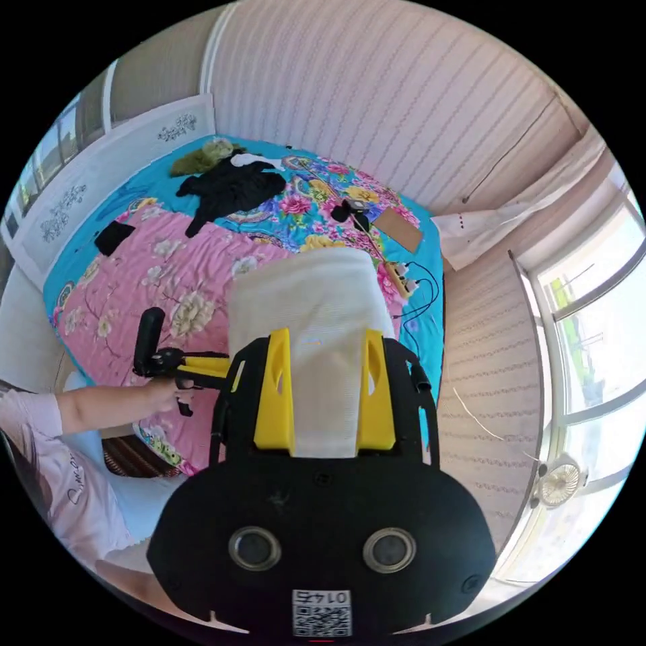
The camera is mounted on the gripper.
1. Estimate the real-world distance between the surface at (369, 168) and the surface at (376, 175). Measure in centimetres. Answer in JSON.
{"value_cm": 7.8}
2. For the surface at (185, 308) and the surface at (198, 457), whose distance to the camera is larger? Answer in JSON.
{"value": "surface at (185, 308)"}
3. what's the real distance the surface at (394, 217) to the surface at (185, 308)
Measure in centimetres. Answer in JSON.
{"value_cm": 122.5}
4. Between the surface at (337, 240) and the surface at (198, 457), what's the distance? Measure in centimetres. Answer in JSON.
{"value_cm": 97.0}
